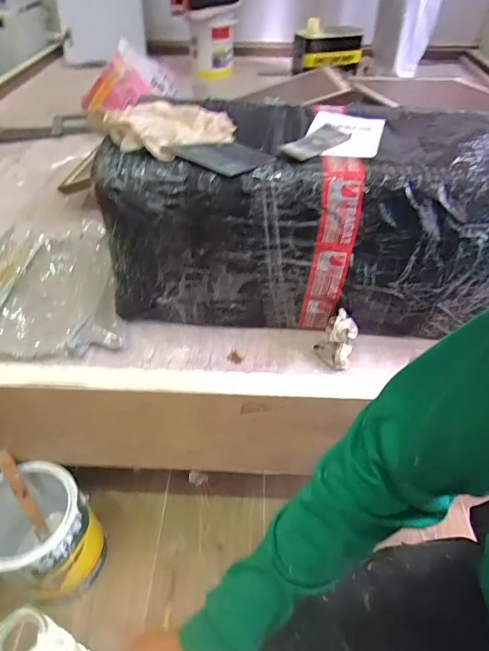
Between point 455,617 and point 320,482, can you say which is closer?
point 320,482

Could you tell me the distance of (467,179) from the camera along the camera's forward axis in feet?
1.696

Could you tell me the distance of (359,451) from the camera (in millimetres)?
363

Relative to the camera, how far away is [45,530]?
0.648 m

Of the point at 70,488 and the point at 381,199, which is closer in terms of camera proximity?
the point at 381,199

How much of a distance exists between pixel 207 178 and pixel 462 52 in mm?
2176

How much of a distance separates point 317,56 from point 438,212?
0.885m

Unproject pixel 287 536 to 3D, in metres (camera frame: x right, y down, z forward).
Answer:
(0.039, 0.196, 0.362)

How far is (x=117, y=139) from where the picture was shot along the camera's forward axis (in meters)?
0.549

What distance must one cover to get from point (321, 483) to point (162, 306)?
374 mm

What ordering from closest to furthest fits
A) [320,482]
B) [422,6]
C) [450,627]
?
[320,482] → [450,627] → [422,6]

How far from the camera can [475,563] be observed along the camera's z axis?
0.471 m

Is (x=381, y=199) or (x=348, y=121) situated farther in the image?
(x=348, y=121)

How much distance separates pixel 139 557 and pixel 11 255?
62.9 centimetres

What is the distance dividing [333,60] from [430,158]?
0.840m

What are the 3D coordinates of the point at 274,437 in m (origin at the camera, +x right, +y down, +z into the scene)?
(0.043, 0.168, 0.593)

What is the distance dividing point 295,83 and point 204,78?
0.866 meters

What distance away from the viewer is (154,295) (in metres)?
0.613

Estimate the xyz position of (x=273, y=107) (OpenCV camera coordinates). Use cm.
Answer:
(4.5, -34.3, 71.4)

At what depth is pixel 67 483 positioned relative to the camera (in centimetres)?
62.5

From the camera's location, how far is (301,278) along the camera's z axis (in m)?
0.589

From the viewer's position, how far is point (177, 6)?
1677mm

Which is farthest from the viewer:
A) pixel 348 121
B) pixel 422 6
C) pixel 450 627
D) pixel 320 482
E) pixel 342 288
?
pixel 422 6
